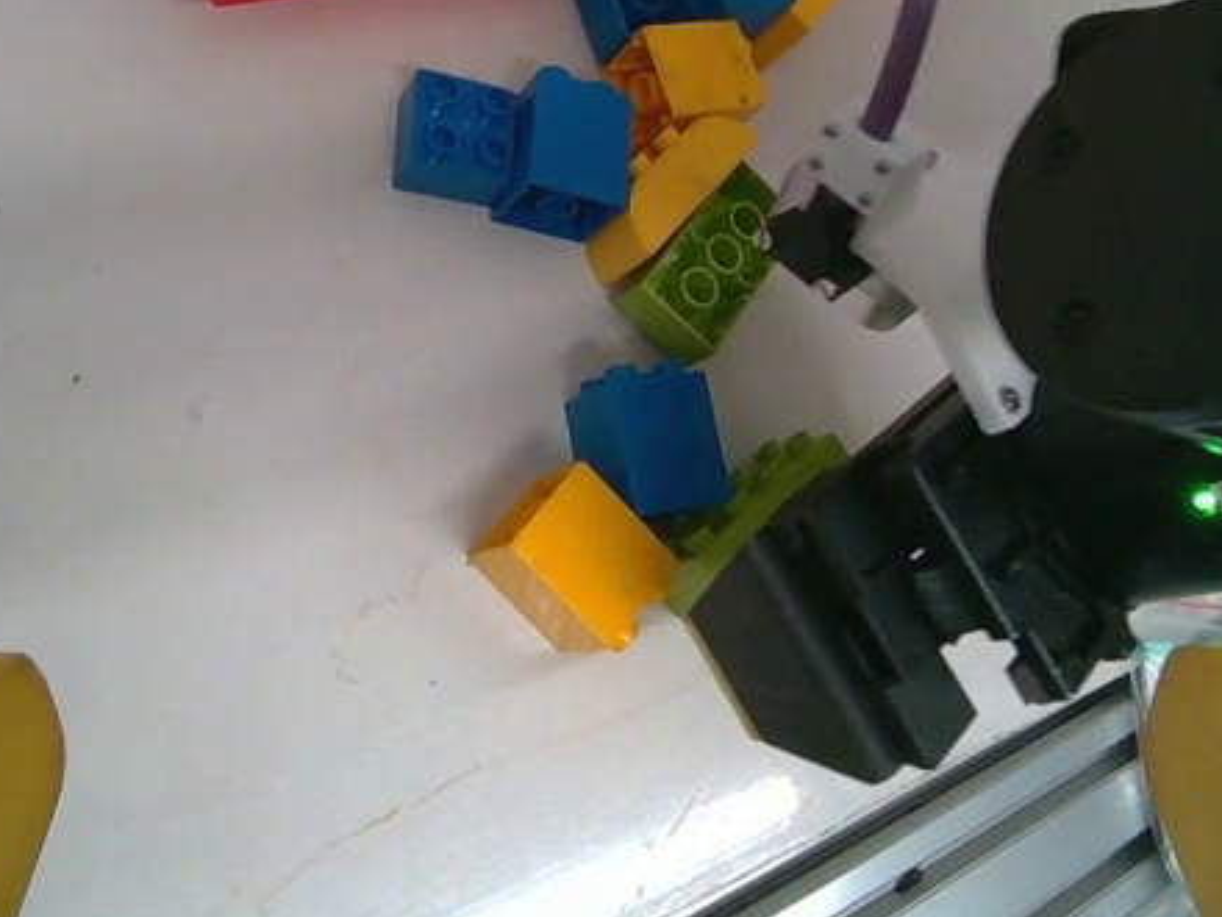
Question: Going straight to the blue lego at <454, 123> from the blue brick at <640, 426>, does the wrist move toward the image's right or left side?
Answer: left

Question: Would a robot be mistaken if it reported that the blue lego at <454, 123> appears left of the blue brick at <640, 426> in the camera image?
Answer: no

